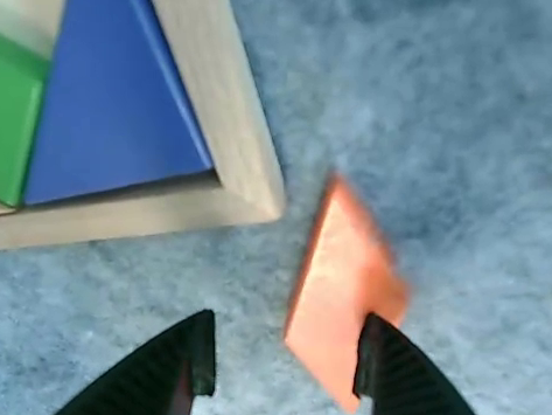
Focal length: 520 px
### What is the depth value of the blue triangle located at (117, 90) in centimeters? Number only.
9.7

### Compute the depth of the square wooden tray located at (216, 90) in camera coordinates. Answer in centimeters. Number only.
9.4

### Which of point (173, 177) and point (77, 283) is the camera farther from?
point (77, 283)

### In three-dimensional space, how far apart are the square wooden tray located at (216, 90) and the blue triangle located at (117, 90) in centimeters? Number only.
1.9

